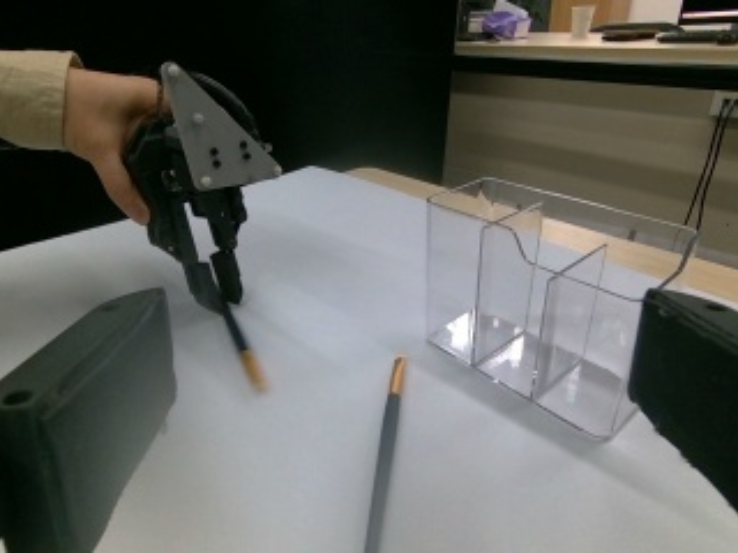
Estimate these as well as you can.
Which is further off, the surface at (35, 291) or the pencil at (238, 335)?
The surface at (35, 291).
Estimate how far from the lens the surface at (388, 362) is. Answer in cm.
Roughly 32.1 cm.
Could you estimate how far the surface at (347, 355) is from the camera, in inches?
Roughly 12.8 in.
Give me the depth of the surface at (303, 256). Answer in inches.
Roughly 18.0 in.
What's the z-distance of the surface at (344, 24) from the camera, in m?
Roughly 1.182 m.
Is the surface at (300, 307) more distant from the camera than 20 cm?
Yes.
